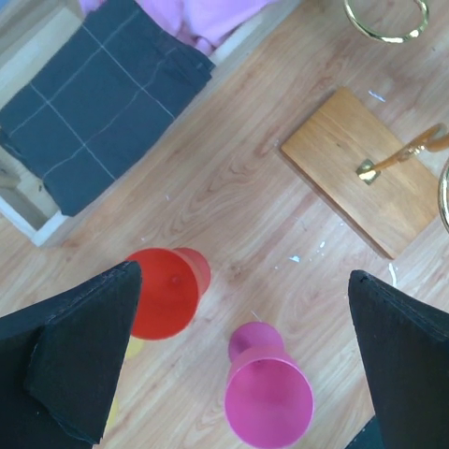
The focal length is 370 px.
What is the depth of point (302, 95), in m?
0.505
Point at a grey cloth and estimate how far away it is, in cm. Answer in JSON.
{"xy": [108, 95], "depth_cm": 44.6}
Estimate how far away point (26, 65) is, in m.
0.484
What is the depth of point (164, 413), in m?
0.489
